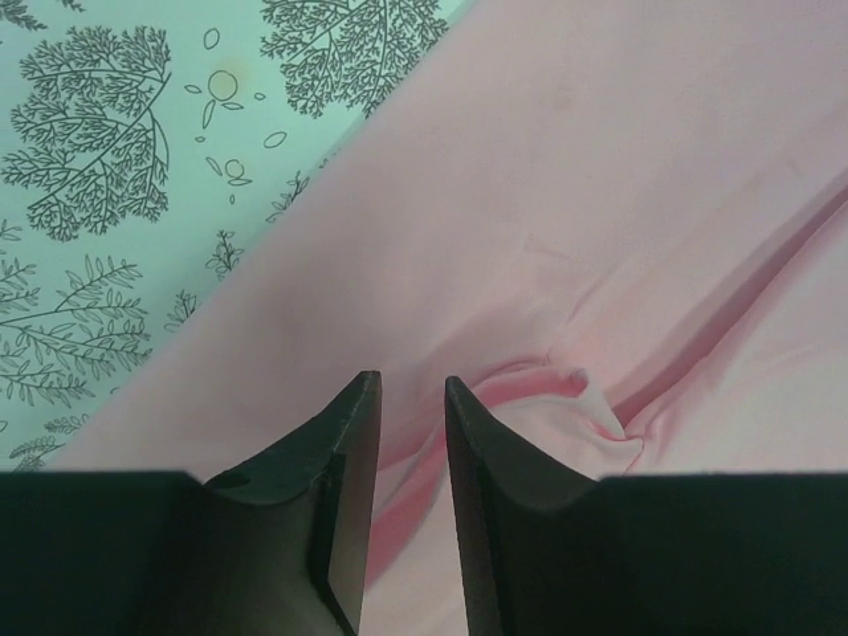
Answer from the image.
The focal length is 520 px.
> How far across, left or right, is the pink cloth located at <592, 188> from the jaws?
My estimate is 2.4 in to the right.
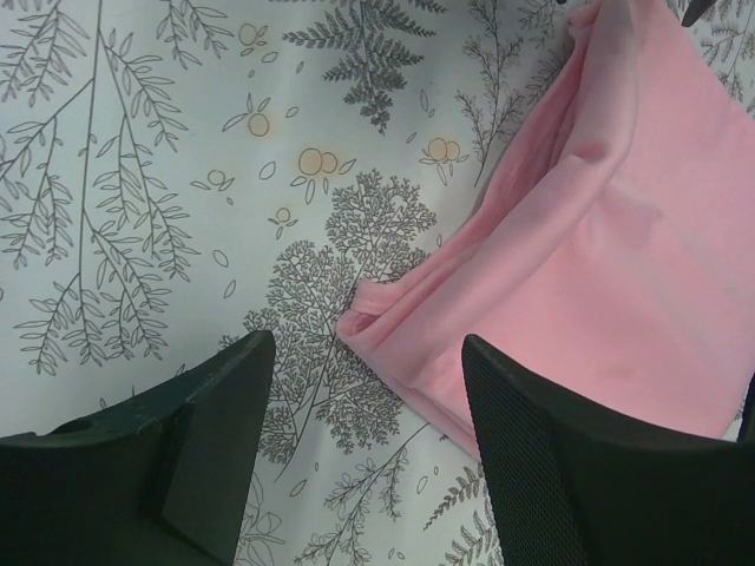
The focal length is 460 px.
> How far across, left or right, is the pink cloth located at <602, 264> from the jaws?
My estimate is 4.1 in to the right.
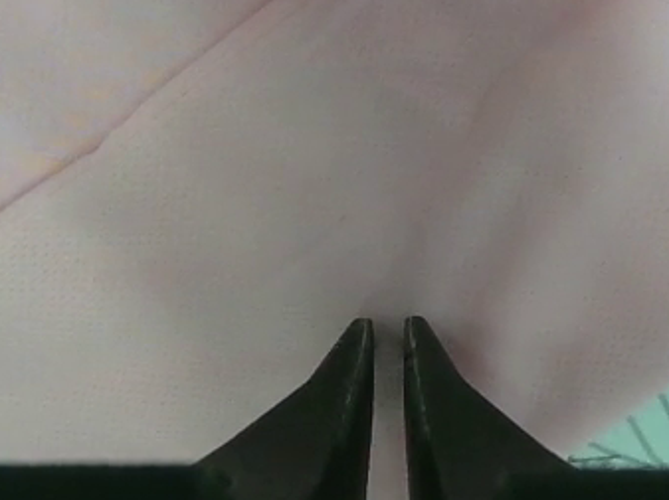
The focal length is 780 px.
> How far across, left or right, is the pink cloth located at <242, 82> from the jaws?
My estimate is 1.0 in to the left.
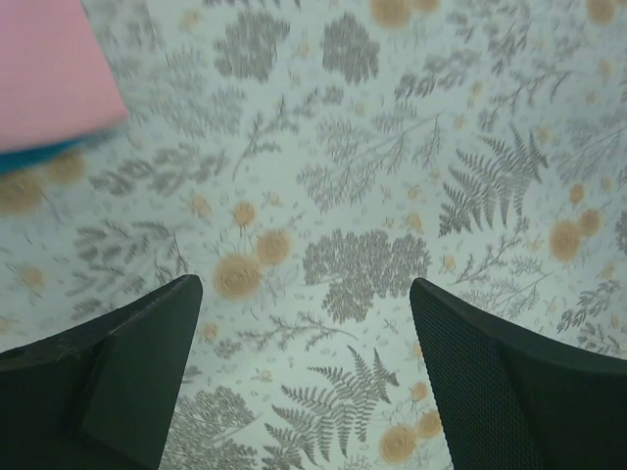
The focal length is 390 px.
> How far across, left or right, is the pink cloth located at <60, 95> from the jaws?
My estimate is 6.3 in to the left.
